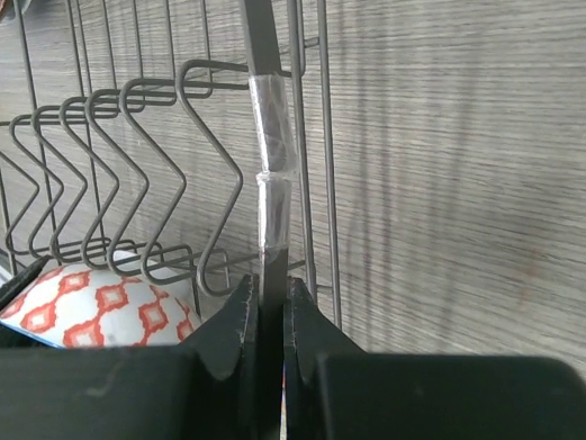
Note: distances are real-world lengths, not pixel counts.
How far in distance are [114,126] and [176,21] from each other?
107 mm

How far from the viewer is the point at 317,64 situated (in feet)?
0.71

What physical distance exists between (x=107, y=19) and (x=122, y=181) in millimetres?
121

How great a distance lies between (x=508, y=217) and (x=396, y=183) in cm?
4.9

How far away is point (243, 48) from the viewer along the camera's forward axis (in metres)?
0.25

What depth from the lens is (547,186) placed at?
0.531ft

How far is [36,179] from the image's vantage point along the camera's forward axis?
18.08 inches

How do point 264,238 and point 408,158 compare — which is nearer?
point 264,238

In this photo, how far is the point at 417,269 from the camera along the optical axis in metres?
0.20

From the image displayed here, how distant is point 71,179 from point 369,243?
1.038ft

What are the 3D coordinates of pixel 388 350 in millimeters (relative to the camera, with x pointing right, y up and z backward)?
(47, -64, -214)

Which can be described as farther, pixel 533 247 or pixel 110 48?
pixel 110 48

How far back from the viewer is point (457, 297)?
0.618ft

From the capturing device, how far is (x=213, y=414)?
4.9 cm

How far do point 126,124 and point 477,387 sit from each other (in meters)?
0.34

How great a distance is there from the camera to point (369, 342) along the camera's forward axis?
220 millimetres

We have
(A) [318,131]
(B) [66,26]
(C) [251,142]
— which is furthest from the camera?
(B) [66,26]

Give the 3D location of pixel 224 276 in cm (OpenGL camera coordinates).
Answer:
(-4.4, -3.6, -28.2)

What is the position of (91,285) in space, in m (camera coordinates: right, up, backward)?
(-0.094, -0.031, -0.203)

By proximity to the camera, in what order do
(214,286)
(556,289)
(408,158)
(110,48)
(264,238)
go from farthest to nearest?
(110,48) → (214,286) → (408,158) → (556,289) → (264,238)

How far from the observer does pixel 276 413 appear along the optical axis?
0.11 metres

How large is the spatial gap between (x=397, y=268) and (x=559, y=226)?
6.8cm
